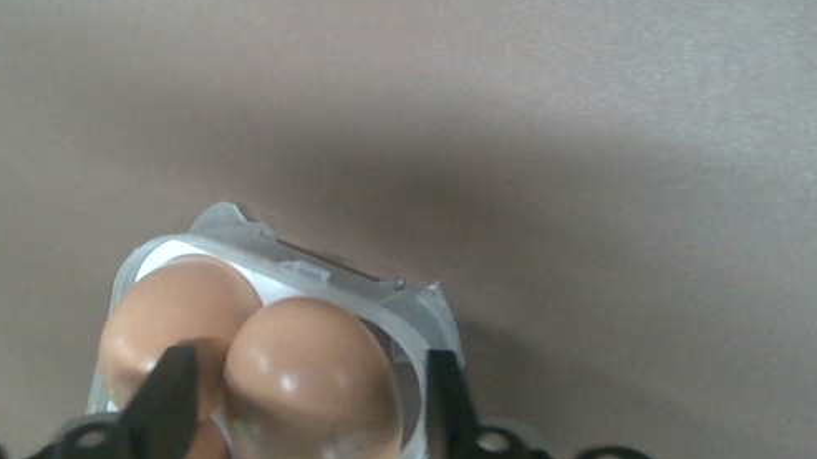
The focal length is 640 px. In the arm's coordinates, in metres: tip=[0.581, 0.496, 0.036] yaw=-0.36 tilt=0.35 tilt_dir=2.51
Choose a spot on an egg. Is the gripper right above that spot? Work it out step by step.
Egg: pixel (315, 398)
Going straight down, the gripper lands at: (314, 385)
Error right in the image: about 0.007 m
Error up in the image: about 0.004 m
Image right, in the arm's axes = (cos(yaw), sin(yaw)) = (cos(-0.36), sin(-0.36)) = (0.936, -0.352)
Image up, in the arm's axes = (-sin(yaw), cos(yaw)) = (0.352, 0.936)
Move = error right * image right + error up * image up = 0.007 * (0.936, -0.352) + 0.004 * (0.352, 0.936) = (0.008, 0.001) m
Goal = tip + move = (0.581, 0.496) + (0.008, 0.001) = (0.589, 0.497) m
Length of the move = sqrt(0.008^2 + 0.001^2) = 0.008 m
Lined up (within 0.02 m)? 0.008 < 0.02, so yes
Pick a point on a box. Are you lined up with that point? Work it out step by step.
Box: pixel (305, 260)
Going straight down, the gripper lands at: (314, 385)
Error right in the image: about -0.018 m
Error up in the image: about 0.024 m
Image right, in the arm's axes = (cos(yaw), sin(yaw)) = (cos(-0.36), sin(-0.36)) = (0.936, -0.352)
Image up, in the arm's axes = (-sin(yaw), cos(yaw)) = (0.352, 0.936)
Move = error right * image right + error up * image up = -0.018 * (0.936, -0.352) + 0.024 * (0.352, 0.936) = (-0.008, 0.029) m
Goal = tip + move = (0.581, 0.496) + (-0.008, 0.029) = (0.573, 0.525) m
Length of the move = sqrt((-0.008)^2 + 0.029^2) = 0.030 m
Lined up (within 0.02 m)? 0.030 >= 0.02, so no
